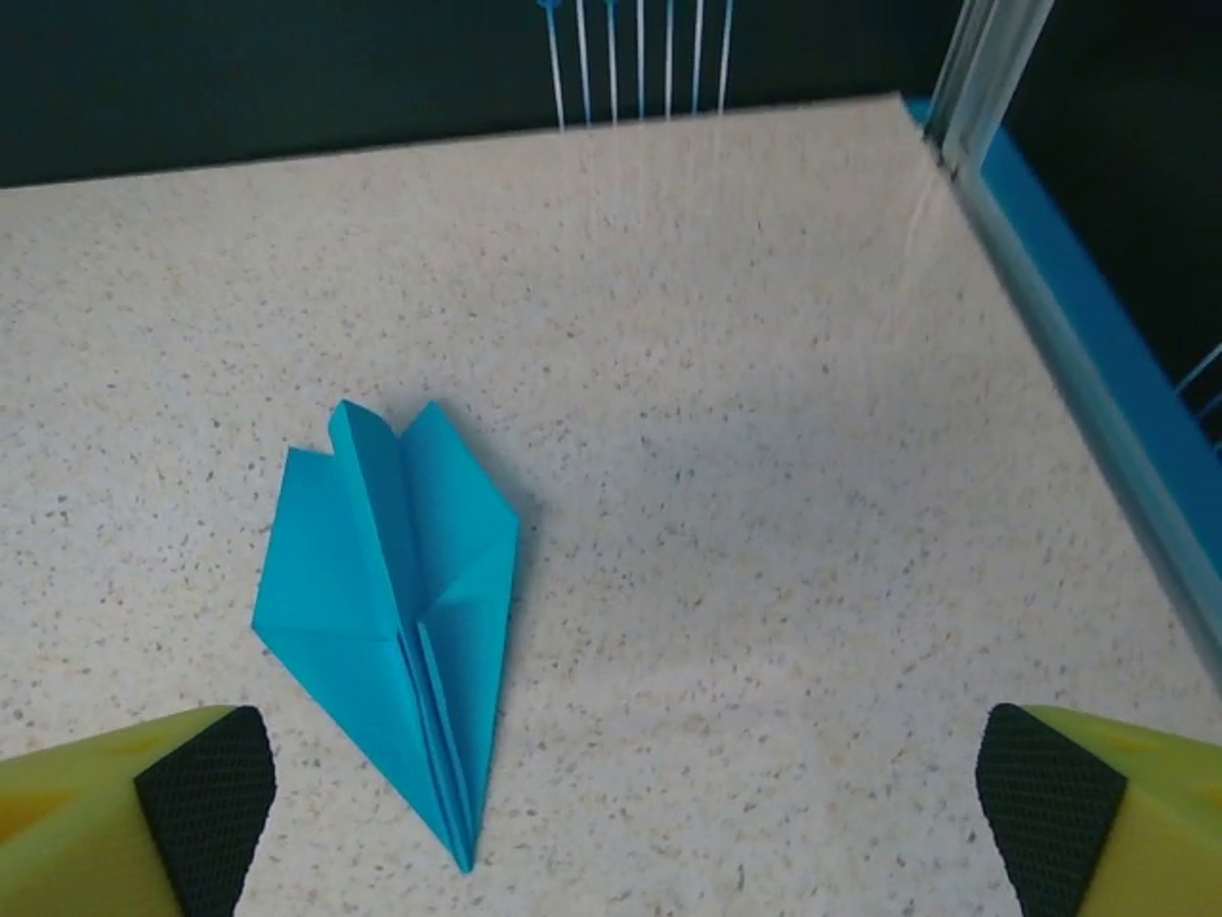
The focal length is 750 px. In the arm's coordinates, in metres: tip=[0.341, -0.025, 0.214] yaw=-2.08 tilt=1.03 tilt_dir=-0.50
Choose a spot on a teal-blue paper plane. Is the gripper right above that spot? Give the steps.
Teal-blue paper plane: pixel (392, 545)
Where the gripper would land: (637, 873)
Error right in the picture ≈ -0.100 m
Error up in the picture ≈ 0.120 m
Picture right, in the arm's axes = (cos(yaw), sin(yaw)) = (cos(-2.08), sin(-2.08)) = (-0.487, -0.873)
Picture up, in the arm's axes = (-sin(yaw), cos(yaw)) = (0.873, -0.487)
Move = error right · picture right + error up · picture up = -0.100 · (-0.487, -0.873) + 0.120 · (0.873, -0.487) = (0.153, 0.029) m
New position = tip + move = (0.341, -0.025) + (0.153, 0.029) = (0.494, 0.004) m
Distance to move = √(0.153² + 0.029²) = 0.156 m
Lined up (within 0.02 m)? 0.156 ≥ 0.02, so no
